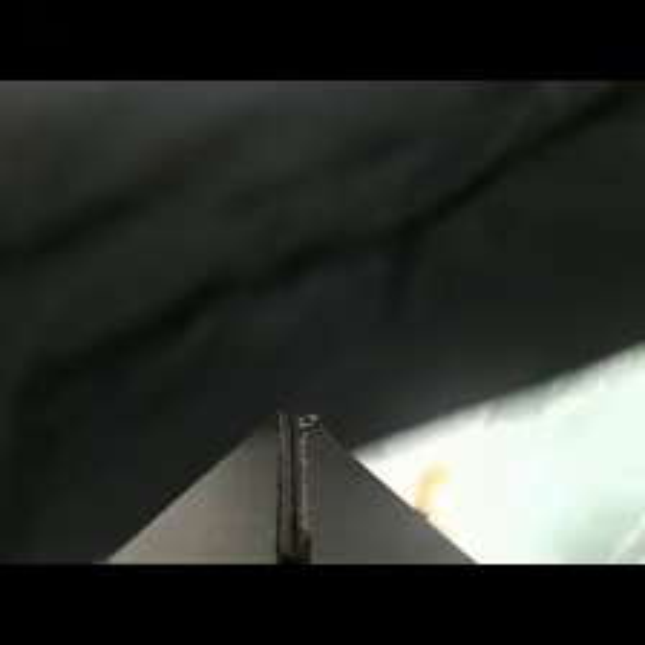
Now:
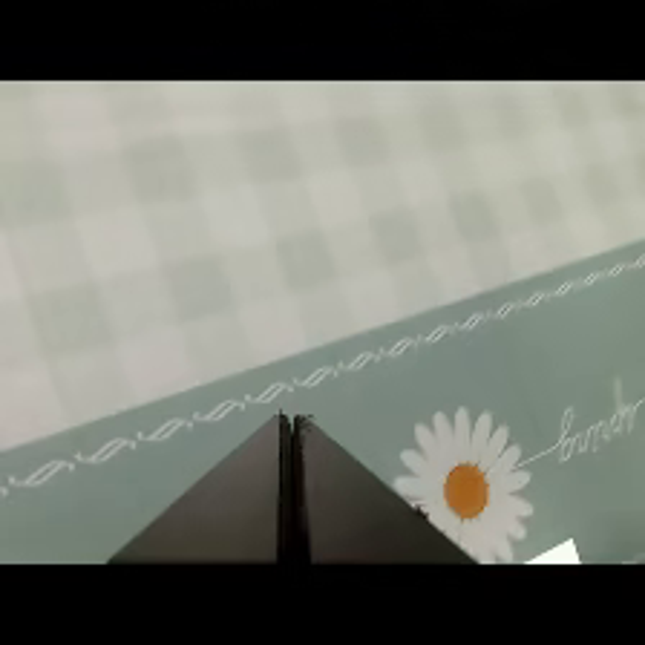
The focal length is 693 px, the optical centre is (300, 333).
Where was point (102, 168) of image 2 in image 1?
out of view
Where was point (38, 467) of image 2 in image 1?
out of view
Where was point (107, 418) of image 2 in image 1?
out of view
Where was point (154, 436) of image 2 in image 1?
out of view
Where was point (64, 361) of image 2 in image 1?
out of view
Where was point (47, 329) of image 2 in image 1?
out of view
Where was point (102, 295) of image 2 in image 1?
out of view
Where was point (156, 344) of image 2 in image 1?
out of view
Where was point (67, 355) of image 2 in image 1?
out of view
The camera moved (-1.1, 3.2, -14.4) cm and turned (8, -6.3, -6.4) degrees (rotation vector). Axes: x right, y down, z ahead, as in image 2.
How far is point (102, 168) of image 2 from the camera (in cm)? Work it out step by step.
Match in image 1: out of view, so can't triangulate
Estimated depth ~ 40.2 cm
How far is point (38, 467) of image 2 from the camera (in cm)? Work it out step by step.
Match in image 1: out of view, so can't triangulate
Estimated depth ~ 36.0 cm
